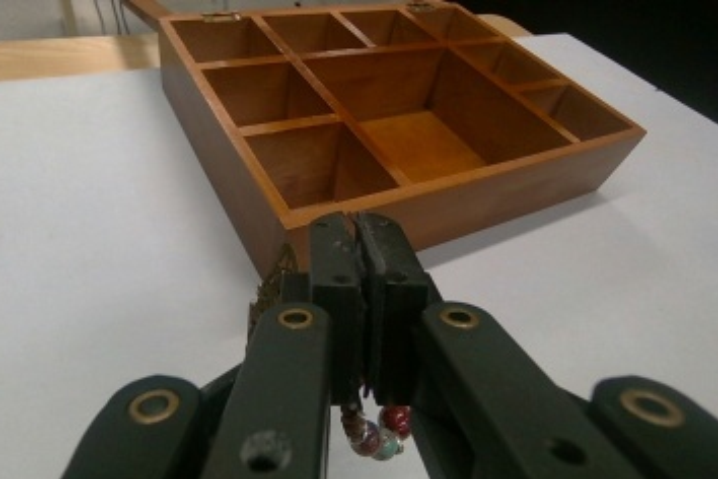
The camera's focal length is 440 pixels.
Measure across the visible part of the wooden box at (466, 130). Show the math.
Real span ≈ 27.9 cm
Opposite edges: (194, 145), (631, 121)
Span in the image = √((631 - 194)² + (145 - 121)²) = 438 px
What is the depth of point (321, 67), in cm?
27.9
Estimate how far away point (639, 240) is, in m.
0.285
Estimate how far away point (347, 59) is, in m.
0.284
